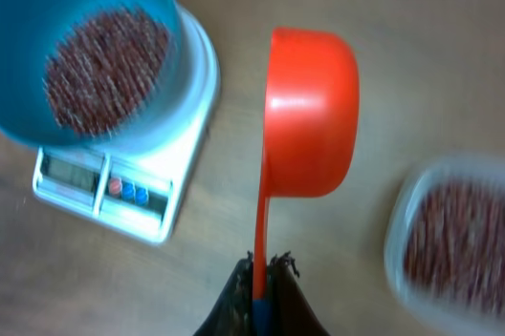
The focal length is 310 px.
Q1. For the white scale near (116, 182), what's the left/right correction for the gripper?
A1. Estimate: 6 inches left.

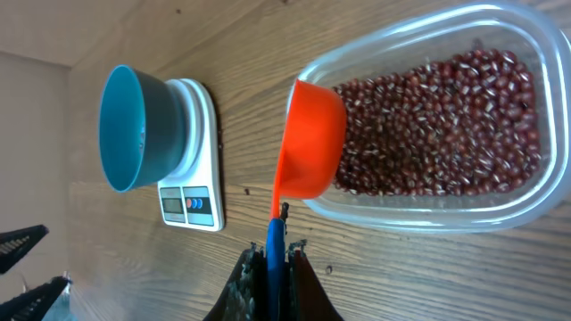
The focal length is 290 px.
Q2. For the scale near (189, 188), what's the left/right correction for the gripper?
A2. Estimate: 5 inches left.

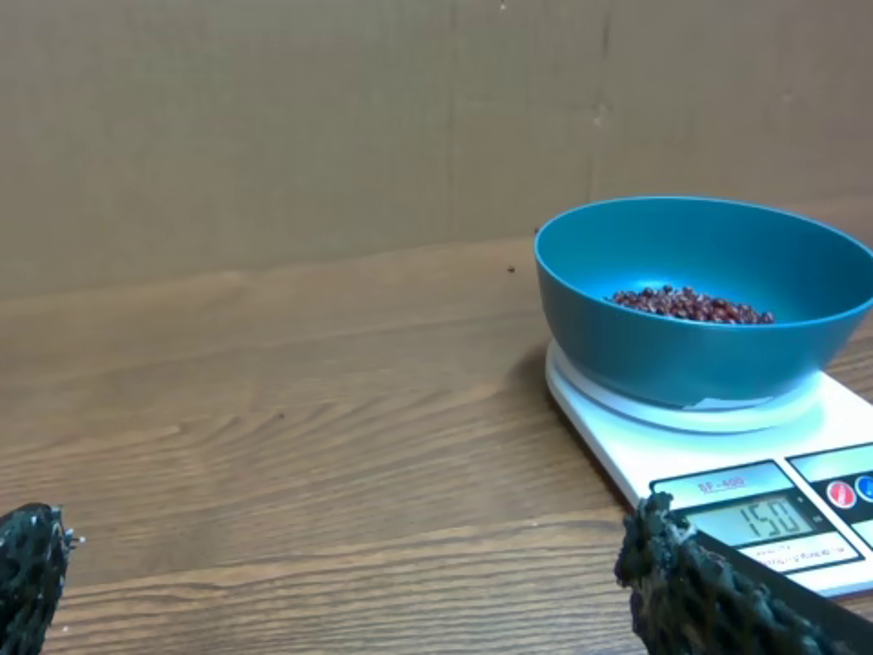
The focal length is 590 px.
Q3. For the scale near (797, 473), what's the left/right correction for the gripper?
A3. Estimate: 9 inches right.

